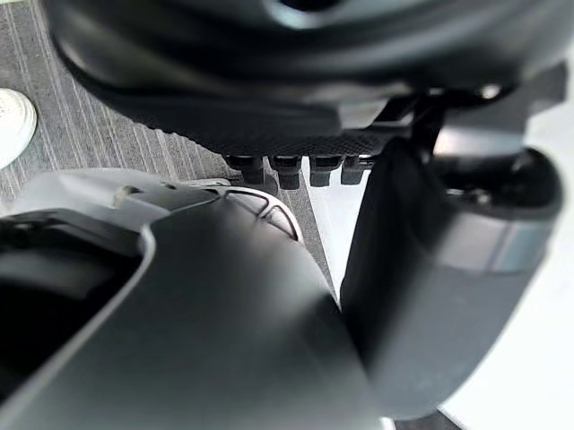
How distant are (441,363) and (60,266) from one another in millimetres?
101

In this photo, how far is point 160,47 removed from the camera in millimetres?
44

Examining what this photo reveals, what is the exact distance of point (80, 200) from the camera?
0.398 feet

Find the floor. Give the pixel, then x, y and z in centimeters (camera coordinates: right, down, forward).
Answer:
[91, 124], at (-41.7, -20.7, 53.0)

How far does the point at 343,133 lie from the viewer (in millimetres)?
70

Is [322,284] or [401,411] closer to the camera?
[401,411]

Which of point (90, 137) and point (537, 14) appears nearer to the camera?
point (537, 14)

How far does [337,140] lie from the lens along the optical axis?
73mm

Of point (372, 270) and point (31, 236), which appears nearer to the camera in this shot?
point (372, 270)

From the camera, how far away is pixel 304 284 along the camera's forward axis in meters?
0.09

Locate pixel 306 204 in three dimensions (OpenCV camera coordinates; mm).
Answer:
(16, -57, 638)

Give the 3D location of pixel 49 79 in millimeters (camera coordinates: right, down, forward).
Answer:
(-491, -293, 512)

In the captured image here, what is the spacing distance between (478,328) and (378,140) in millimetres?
50

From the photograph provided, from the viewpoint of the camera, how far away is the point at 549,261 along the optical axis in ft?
0.59

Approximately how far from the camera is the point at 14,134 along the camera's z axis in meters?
0.48

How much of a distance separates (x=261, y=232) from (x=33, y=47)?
73.1 cm

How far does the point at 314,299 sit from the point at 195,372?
0.139ft

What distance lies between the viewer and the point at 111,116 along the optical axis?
537 mm
